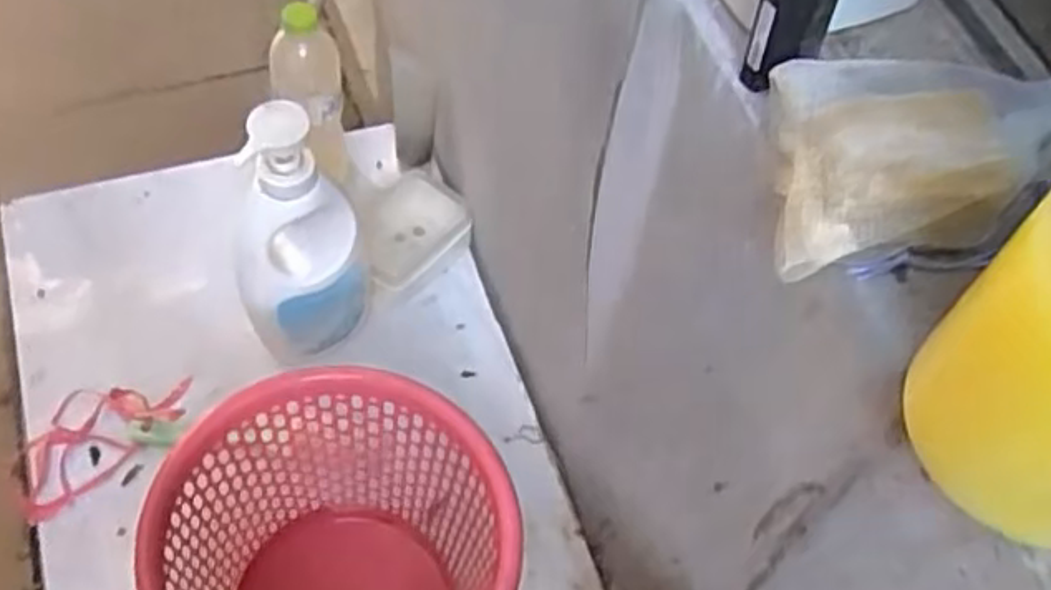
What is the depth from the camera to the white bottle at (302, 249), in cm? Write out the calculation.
Edges: (266, 102), (318, 356)
Actual size parallel to the image plane ~ 21.5 cm
Apparent size = sqrt((318 - 266)**2 + (356 - 102)**2) = 259 px
Focal length ~ 1000 px
Depth = focal length * actual size / apparent size = 1000 * 21.5 / 259 = 83.0 cm
